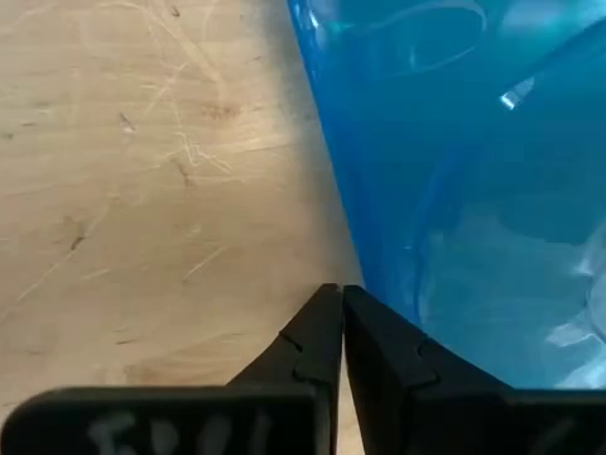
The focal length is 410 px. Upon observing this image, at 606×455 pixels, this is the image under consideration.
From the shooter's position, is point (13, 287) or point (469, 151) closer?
point (13, 287)

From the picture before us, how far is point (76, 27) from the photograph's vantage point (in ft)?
0.24

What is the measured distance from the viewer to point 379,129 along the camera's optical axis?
9.9 centimetres

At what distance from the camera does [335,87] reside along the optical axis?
0.09m

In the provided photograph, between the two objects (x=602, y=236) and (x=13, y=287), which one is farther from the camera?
(x=602, y=236)

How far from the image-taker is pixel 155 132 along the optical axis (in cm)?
8.2

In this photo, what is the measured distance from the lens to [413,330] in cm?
7.7

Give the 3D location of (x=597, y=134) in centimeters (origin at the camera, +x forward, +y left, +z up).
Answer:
(11.8, -8.6, 2.7)

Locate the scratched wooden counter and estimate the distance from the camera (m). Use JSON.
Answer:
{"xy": [87, 190], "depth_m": 0.080}

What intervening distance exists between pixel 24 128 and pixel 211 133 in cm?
3.4

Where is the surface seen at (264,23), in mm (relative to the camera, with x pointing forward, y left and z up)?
(84, 8, 42)

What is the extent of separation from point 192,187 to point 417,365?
57 mm

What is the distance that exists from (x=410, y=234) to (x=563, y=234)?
0.06 m

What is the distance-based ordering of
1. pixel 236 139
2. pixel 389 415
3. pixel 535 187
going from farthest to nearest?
pixel 535 187, pixel 236 139, pixel 389 415

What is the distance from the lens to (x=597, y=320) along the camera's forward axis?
0.476ft

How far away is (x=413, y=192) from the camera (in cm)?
10.7

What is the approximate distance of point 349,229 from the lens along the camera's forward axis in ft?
0.34

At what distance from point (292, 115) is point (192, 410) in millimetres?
70
